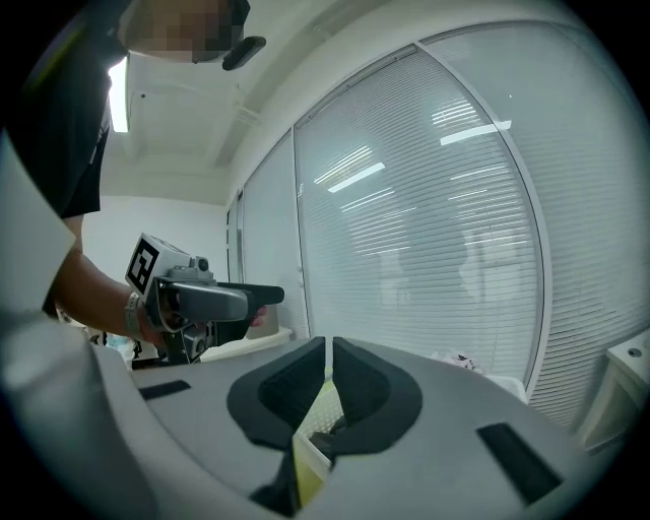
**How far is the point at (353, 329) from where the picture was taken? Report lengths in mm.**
720 mm

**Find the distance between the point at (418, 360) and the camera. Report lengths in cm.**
6.2 cm

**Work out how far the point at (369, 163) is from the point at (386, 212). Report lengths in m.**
0.268 m

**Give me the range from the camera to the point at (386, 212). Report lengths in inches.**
23.8 in

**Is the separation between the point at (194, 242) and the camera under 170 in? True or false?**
true

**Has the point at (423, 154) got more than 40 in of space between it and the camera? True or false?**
false

